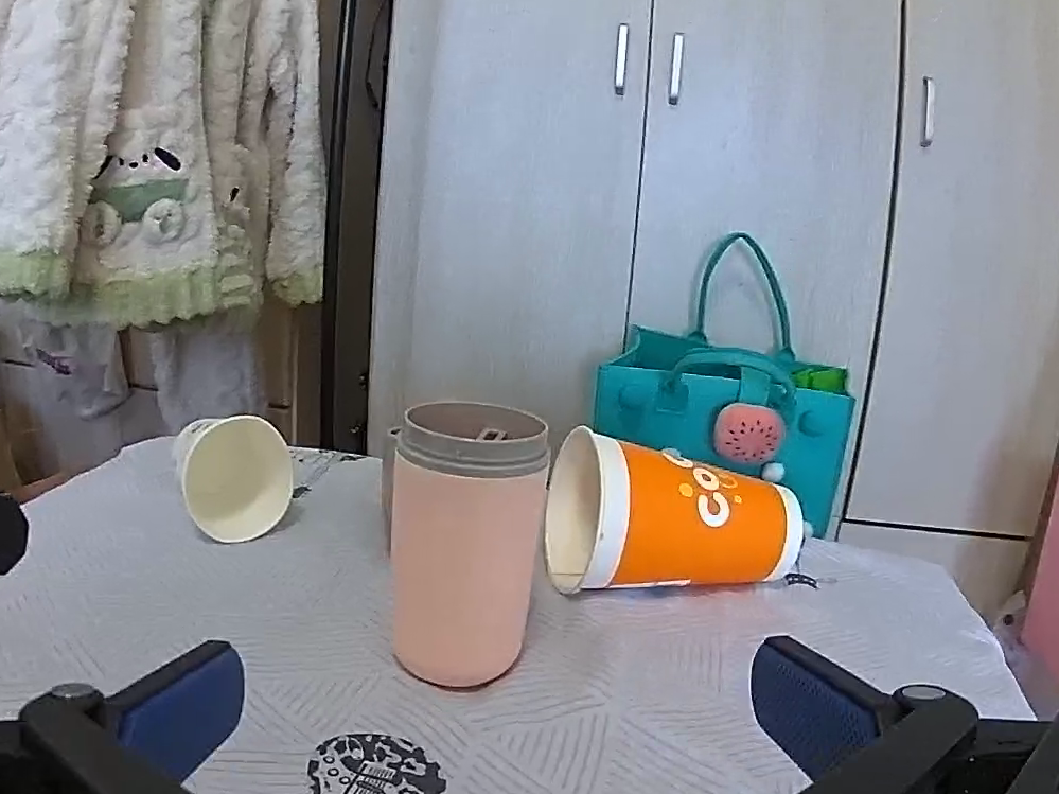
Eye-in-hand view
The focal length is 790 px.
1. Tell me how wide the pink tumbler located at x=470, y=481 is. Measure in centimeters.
5.9
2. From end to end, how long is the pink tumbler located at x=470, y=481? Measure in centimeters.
11.9
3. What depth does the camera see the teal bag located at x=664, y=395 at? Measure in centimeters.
85.1
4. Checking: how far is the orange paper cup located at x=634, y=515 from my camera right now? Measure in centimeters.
39.0
